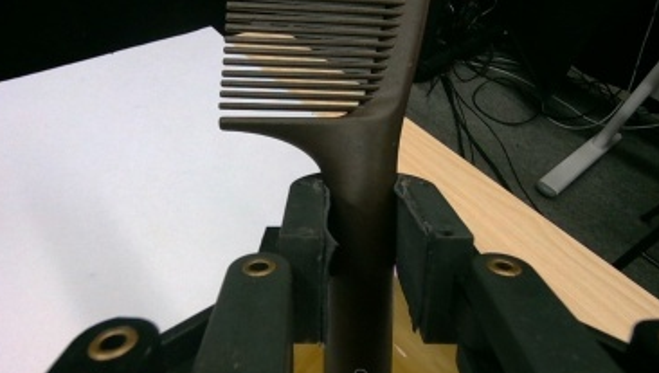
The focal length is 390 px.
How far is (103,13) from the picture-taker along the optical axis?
0.511m

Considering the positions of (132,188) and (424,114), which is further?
(424,114)

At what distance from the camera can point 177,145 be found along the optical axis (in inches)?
13.32

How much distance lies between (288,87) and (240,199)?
229mm

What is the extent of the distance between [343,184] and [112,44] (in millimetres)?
576

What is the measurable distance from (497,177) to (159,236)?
3.962ft

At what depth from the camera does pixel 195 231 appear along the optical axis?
0.930ft

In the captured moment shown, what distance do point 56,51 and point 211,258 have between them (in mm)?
422

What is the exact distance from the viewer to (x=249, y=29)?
0.286 ft

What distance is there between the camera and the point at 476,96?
61.84 inches

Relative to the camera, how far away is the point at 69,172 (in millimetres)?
307

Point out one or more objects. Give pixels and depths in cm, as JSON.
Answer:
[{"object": "cup", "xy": [306, 368], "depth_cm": 21.4}, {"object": "dark brown comb", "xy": [343, 67], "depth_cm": 9.0}]

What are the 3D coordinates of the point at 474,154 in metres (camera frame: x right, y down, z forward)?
(0.500, -0.112, 1.352)

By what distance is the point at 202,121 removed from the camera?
362 mm

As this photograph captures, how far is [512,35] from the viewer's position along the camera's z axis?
163.9 centimetres

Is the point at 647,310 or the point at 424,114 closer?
the point at 647,310

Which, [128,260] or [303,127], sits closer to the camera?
[303,127]

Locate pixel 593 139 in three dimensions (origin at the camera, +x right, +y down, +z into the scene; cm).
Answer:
(94.1, -16.7, 139.1)
